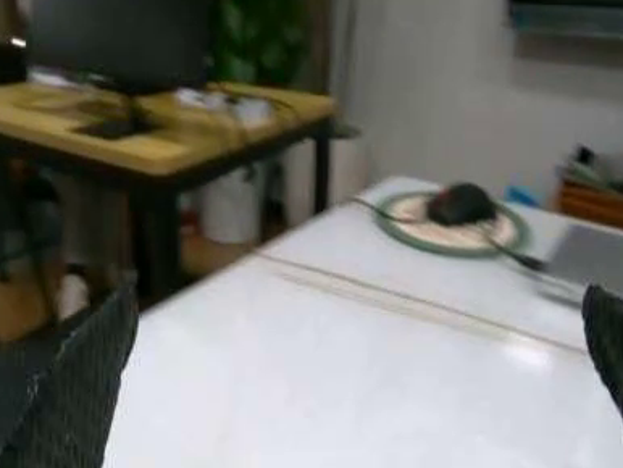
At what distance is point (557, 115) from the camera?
232.9cm

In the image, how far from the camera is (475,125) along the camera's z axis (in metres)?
2.542

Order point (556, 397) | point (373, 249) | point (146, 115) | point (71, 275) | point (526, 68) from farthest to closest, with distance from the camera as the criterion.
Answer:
point (526, 68) > point (71, 275) > point (146, 115) > point (373, 249) > point (556, 397)

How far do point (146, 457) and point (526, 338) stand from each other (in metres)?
0.370

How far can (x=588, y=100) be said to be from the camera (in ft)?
7.390

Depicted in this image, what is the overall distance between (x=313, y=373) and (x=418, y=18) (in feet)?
7.827

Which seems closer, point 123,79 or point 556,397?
point 556,397

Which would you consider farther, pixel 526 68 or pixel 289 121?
pixel 526 68

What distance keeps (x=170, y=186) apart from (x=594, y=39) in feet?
6.161

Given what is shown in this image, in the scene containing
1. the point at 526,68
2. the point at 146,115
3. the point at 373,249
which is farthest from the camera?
the point at 526,68

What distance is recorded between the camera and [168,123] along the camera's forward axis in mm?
1417

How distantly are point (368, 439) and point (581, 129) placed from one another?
2.242m

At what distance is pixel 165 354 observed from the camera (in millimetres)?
479

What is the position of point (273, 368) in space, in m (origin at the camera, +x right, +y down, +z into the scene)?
(-0.033, 0.091, 0.467)

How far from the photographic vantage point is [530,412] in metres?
0.425

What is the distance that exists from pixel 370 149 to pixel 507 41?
795mm

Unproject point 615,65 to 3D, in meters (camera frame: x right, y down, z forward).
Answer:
(1.238, -0.509, 2.173)

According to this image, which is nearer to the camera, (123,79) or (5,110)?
(123,79)

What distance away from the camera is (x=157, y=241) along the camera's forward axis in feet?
3.808

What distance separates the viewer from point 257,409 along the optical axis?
41.8 centimetres

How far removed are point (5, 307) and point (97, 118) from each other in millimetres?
1155

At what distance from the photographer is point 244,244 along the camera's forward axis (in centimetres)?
288.4

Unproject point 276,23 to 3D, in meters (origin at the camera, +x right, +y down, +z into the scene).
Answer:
(-0.162, -0.750, 2.578)
